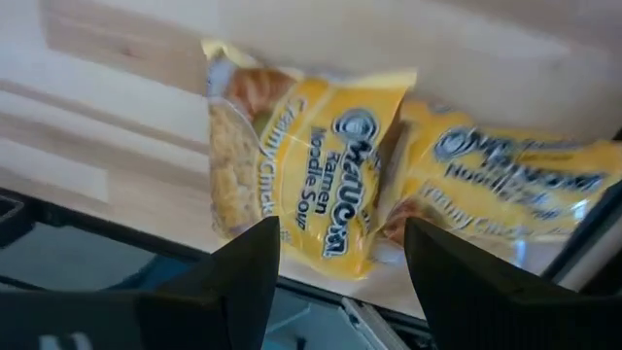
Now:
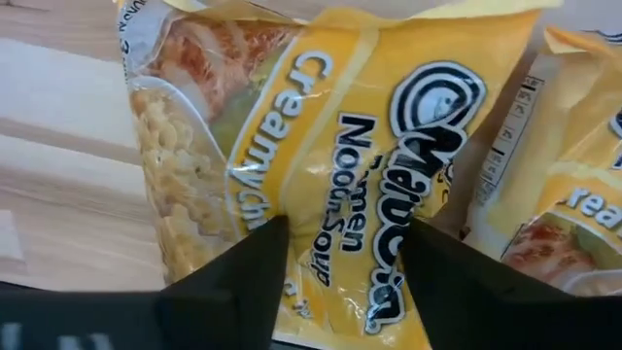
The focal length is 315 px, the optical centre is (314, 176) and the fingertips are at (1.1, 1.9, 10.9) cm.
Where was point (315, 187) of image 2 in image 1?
[299, 166]
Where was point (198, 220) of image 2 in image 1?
[237, 174]
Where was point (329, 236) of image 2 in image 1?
[308, 204]
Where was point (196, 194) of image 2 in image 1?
[239, 160]
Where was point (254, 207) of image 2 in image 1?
[267, 175]
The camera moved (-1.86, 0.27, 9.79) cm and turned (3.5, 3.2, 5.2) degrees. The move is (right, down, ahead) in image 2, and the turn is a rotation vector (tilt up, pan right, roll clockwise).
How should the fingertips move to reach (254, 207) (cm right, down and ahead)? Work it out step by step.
Same point in image 1: (267, 175)
Lens distortion: small
Corrected for the turn = (267, 175) rotated by (-3.5, -3.2, -5.2) degrees = (250, 199)
Parallax in y = 199 - 207 = -8 px, too small to triangulate
Depth: about 9.5 cm
Right of the camera = (x - centre x) * depth / focal length = (254 - 314) * 9.5 / 315 = -1.8 cm
Down from the camera = (y - centre y) * depth / focal length = (207 - 176) * 9.5 / 315 = 0.9 cm
Offset = (right, down, depth) - fingertips = (-1.8, 0.9, 9.5) - (1.1, 1.9, 10.9) = (-2.9, -1.0, -1.4) cm
If I closed now, would that point be between the fingertips? maybe
